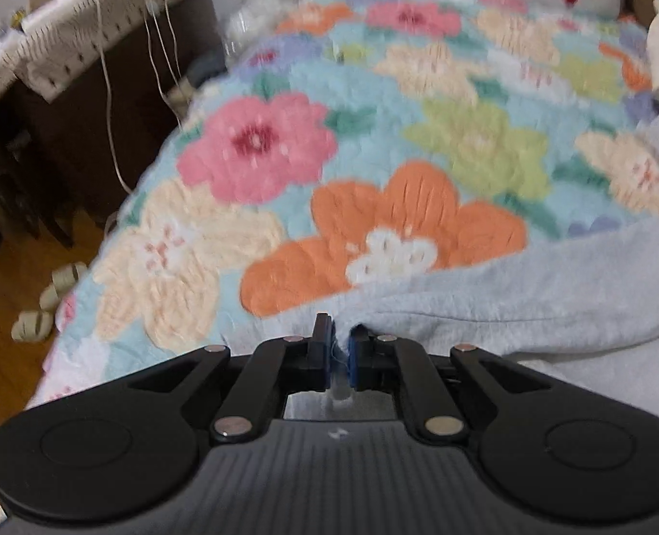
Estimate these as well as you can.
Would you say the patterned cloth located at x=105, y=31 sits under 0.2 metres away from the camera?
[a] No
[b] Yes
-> a
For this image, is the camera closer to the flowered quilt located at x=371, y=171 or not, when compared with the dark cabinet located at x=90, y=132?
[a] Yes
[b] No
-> a
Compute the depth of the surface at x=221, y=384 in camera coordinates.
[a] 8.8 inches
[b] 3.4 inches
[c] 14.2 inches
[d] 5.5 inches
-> b
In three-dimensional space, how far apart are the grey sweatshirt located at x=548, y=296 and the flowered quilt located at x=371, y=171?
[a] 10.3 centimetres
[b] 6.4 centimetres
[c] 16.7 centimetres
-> c
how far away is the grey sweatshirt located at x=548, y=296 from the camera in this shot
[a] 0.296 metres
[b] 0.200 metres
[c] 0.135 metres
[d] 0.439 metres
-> b
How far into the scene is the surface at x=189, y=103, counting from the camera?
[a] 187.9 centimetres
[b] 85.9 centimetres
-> b
